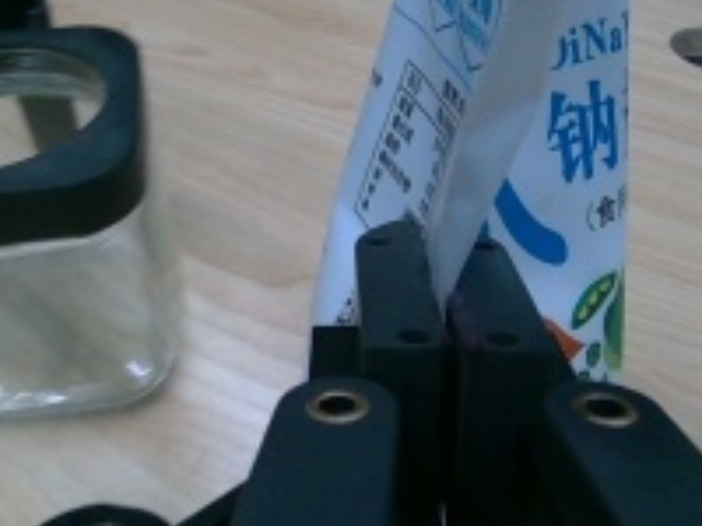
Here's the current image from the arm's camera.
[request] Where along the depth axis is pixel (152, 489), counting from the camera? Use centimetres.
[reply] It's roughly 19.6 centimetres from the lens.
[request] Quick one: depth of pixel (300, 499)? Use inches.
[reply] That's 2.4 inches.
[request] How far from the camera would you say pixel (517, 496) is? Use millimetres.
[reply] About 80 millimetres.
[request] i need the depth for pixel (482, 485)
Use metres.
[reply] Maybe 0.081 metres.
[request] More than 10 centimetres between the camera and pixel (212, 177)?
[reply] Yes.
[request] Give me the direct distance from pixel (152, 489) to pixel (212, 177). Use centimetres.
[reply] Estimated: 13.3 centimetres.
